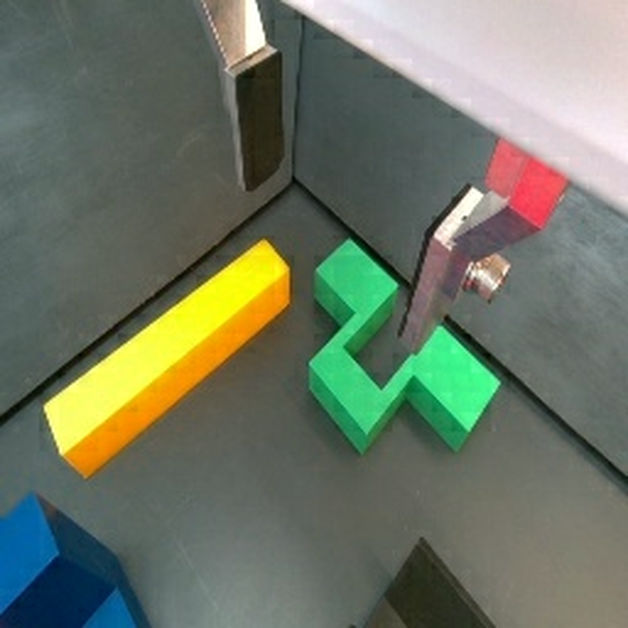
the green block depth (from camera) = 0.288m
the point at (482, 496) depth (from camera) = 0.283m
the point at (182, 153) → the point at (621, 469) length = 0.418m
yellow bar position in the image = (172, 356)
